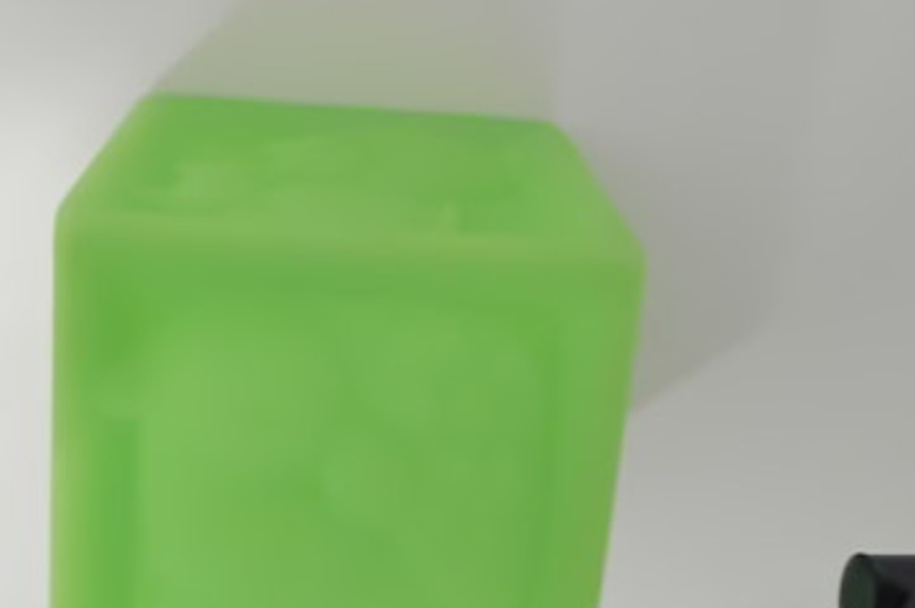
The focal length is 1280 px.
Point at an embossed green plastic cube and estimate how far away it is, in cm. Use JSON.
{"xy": [348, 320], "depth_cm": 11.7}
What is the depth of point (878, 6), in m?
0.16
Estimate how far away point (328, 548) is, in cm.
12.2
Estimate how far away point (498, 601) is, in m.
0.12
